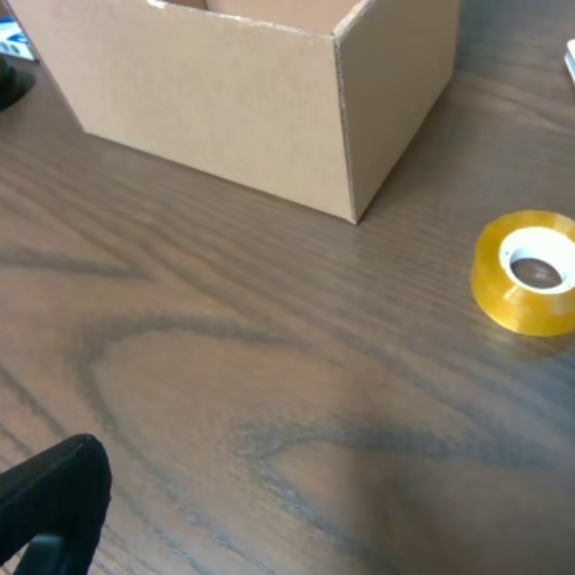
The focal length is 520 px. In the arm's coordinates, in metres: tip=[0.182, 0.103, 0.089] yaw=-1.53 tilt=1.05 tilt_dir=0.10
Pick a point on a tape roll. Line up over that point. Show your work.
Tape roll: pixel (540, 272)
Where the gripper would land: (376, 560)
Gap right in the image ≈ 0.078 m
Gap up in the image ≈ 0.118 m
Image right, in the arm's axes = (cos(yaw), sin(yaw)) = (cos(-1.53), sin(-1.53)) = (0.041, -0.999)
Image up, in the arm's axes = (-sin(yaw), cos(yaw)) = (0.999, 0.041)
Move = gap right * image right + gap up * image up = 0.078 * (0.041, -0.999) + 0.118 * (0.999, 0.041) = (0.121, -0.073) m
Target = tip + move = (0.182, 0.103) + (0.121, -0.073) = (0.303, 0.030) m
Distance to move = sqrt(0.121^2 + (-0.073)^2) = 0.141 m
Already lined up (within 0.02 m)? 0.141 >= 0.02, so no
